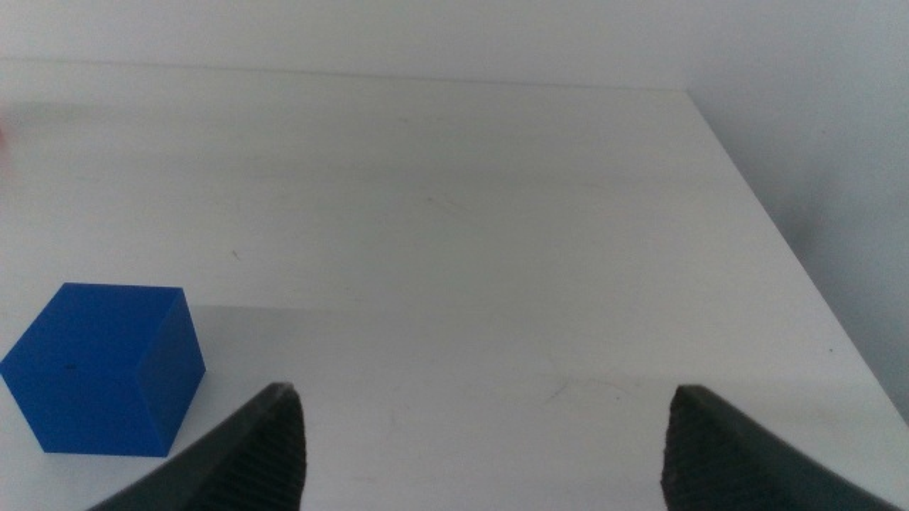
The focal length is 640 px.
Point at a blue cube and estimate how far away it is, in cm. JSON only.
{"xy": [104, 371], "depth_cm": 23.9}
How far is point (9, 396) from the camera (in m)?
0.29
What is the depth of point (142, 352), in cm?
24.7
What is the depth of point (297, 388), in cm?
30.3
